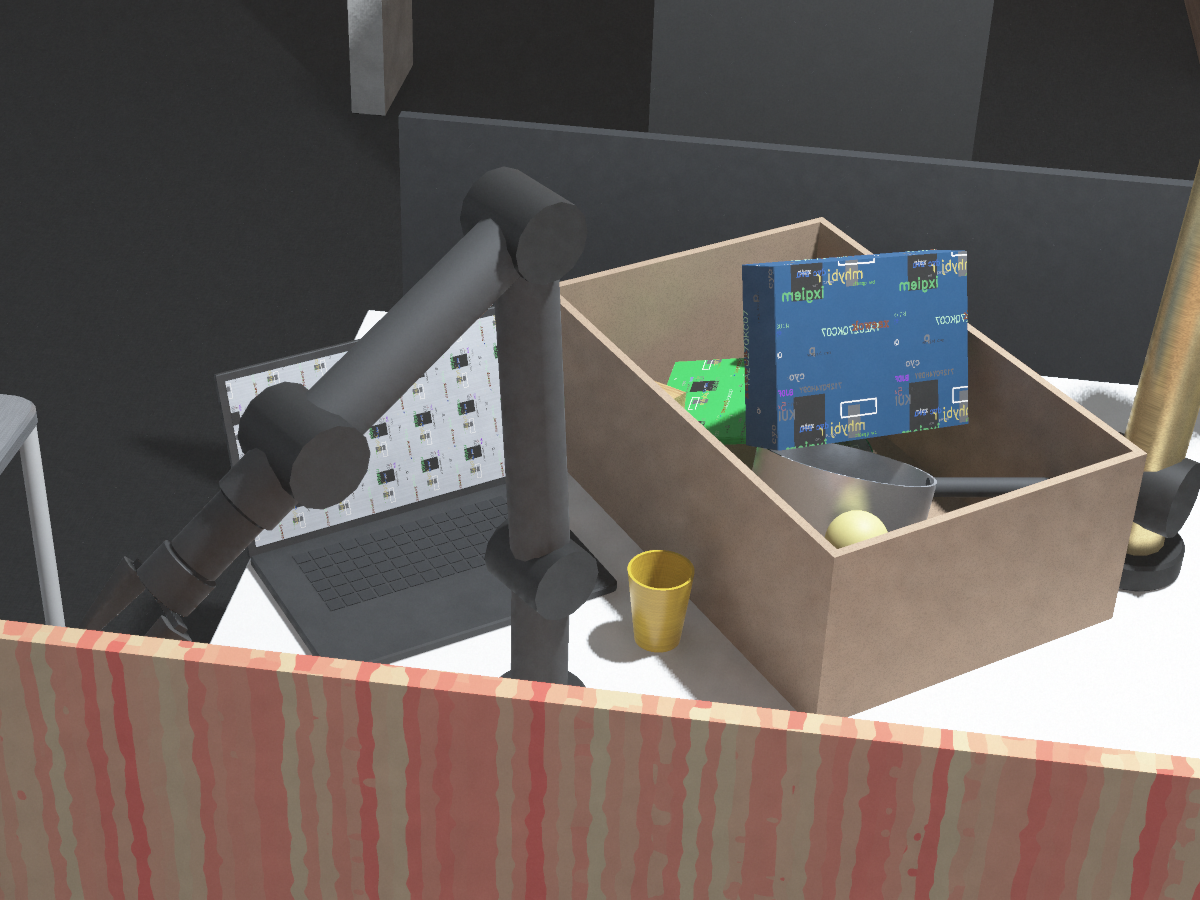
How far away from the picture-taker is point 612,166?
9.633ft

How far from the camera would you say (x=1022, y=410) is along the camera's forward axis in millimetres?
2339

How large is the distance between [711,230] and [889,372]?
2.414 feet

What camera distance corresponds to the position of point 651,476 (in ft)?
7.611

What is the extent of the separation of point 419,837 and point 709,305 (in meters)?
1.207

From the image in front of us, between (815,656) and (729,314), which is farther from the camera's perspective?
(729,314)

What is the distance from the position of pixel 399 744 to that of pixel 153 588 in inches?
13.46

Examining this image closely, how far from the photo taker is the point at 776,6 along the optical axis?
133.18 inches

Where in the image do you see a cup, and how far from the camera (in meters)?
(659, 598), 2.183 meters

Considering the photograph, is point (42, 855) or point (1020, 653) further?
point (1020, 653)

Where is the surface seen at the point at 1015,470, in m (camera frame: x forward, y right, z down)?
(2.379, 0.475, 0.023)

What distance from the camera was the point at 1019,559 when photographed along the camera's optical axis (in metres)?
2.167

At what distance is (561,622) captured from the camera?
80.49 inches

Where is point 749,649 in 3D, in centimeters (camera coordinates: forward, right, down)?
(221.9, 15.9, 21.3)

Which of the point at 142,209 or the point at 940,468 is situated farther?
the point at 142,209

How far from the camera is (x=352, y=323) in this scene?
407.2 cm

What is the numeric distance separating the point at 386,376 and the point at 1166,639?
1.012 m

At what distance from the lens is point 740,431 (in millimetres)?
2385
